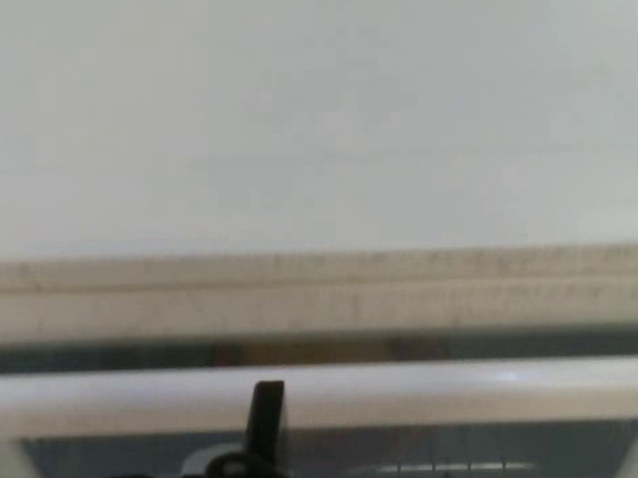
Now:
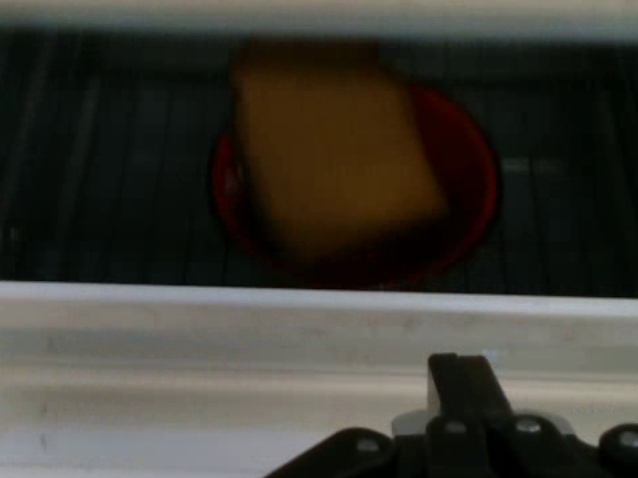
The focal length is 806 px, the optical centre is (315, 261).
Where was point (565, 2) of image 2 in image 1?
[466, 283]
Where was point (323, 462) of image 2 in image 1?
on the gripper
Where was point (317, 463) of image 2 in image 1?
on the gripper
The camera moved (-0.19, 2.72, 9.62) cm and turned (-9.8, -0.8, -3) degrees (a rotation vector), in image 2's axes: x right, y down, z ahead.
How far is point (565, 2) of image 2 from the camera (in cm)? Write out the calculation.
In image 1: (466, 283)
Lens distortion: small
With the camera's turn undone = (466, 283) rotated by (9.8, 0.8, 3) degrees = (481, 153)
Disparity in y = 153 − 2 = 151 px
Pixels from centre = 153 − 261 = -108 px
Depth = (focal length × move down − pixels from centre × move ahead) ÷ disparity = (806 × 2.72 − (-108) × 9.62) ÷ 151 = (2192.32 − (-1038.96)) ÷ 151 = 3231.28 ÷ 151 = 21.4 cm
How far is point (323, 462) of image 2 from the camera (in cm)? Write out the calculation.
In image 1: it moves with the camera, so can't triangulate
Depth by eye ≈ 12.7 cm
